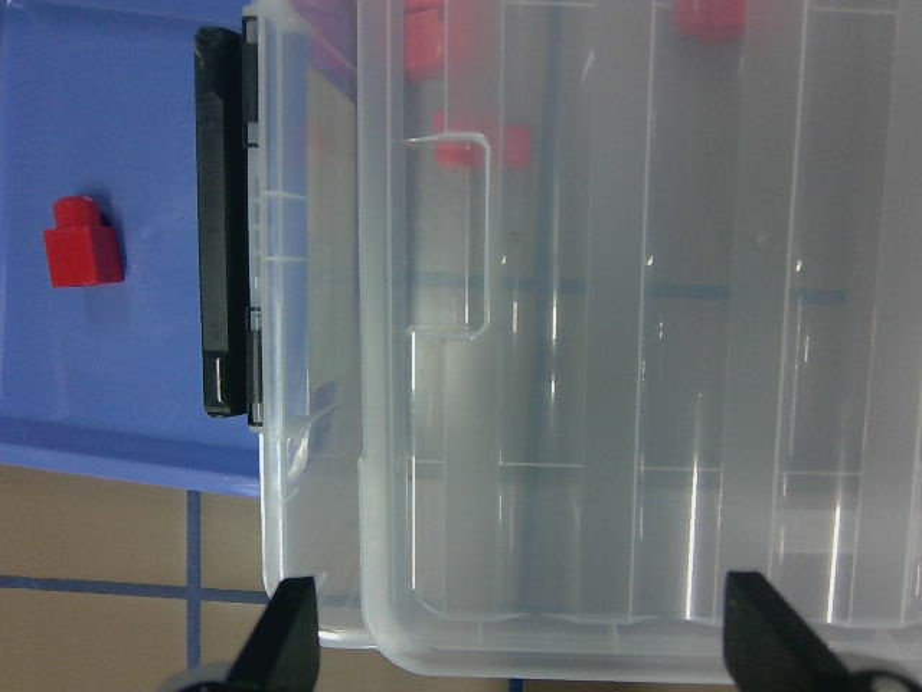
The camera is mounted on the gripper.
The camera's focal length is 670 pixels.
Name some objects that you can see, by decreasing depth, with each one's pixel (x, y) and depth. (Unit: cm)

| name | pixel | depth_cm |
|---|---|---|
| blue plastic tray | [97, 97] | 44.0 |
| red block | [81, 251] | 42.3 |

